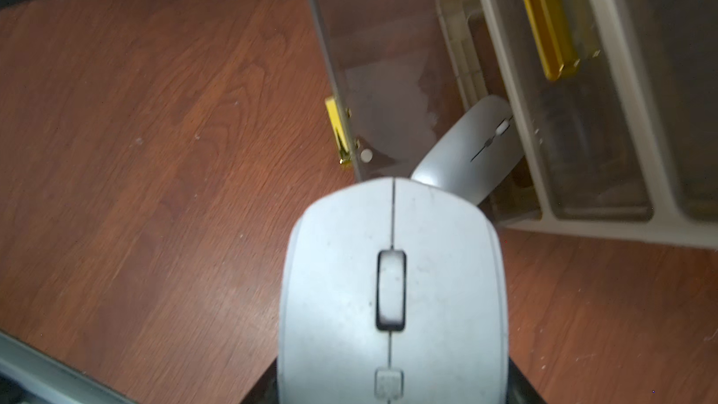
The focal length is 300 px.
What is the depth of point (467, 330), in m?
0.069
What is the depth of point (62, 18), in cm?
23.8
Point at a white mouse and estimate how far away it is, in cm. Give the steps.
Position in the image: (392, 361)
Endpoints: (280, 322), (506, 322)
Apparent size = 506 - 280 = 226 px
Real size: about 5.4 cm
Distance from the camera = focal length * real size / apparent size = 300 * 5.4 / 226 = 7.2 cm
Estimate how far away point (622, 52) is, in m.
0.113
